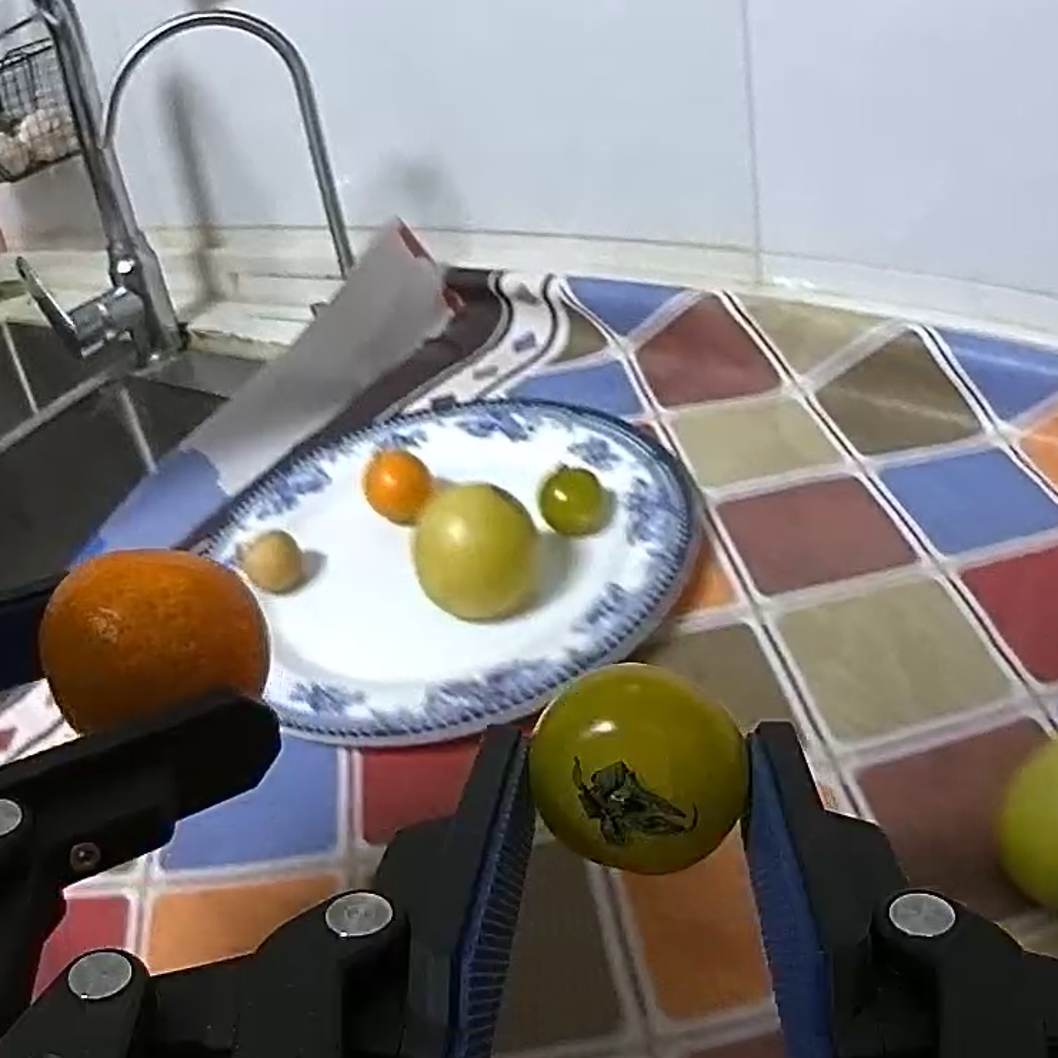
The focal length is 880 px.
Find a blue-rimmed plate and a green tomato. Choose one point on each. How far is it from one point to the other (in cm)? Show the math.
Blue-rimmed plate: at (638, 587), depth ~ 32.6 cm
Green tomato: at (638, 768), depth ~ 10.9 cm
Offset in the image plane ~ 0.5 cm
Depth offset = 32.6 - 10.9 = 21.7 cm
Total distance = sqrt(offset in the image plane**2 + depth offset**2) = sqrt(0.5**2 + 21.7**2) = 21.7 cm
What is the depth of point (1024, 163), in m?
0.36
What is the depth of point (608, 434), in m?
0.42
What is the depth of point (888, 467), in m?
0.39
